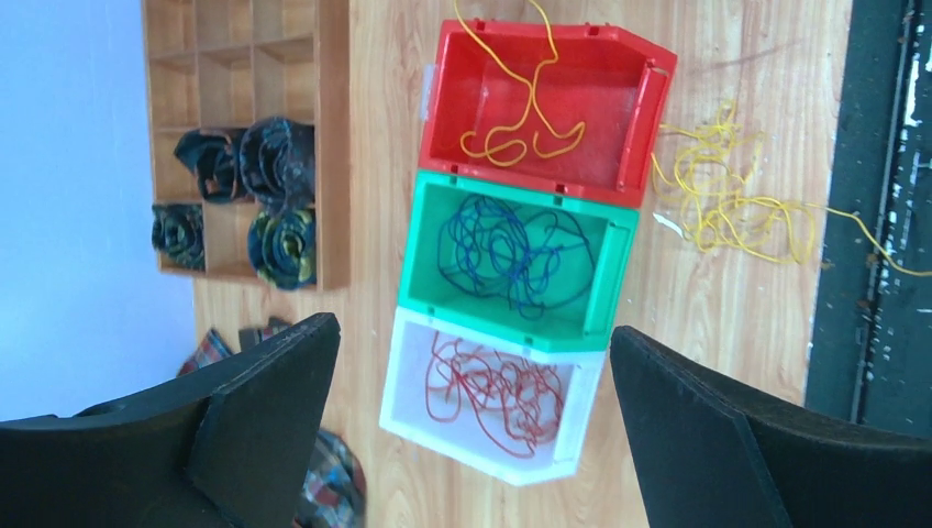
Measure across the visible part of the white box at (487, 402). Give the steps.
Actual span ≈ 18.5 cm
Opposite edges: (385, 380), (587, 424)
Span in pixels = √((587 − 385)² + (424 − 380)²) = 207 px
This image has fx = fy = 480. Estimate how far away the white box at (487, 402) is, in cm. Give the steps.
Depth = focal length × actual span / span in pixels = 480 × 18.5 / 207 = 42.9 cm
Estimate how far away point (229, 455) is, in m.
0.09
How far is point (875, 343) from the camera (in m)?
0.36
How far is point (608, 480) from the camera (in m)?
0.45
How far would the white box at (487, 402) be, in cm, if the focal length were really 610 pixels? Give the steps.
Depth = focal length × actual span / span in pixels = 610 × 18.5 / 207 = 54.5 cm
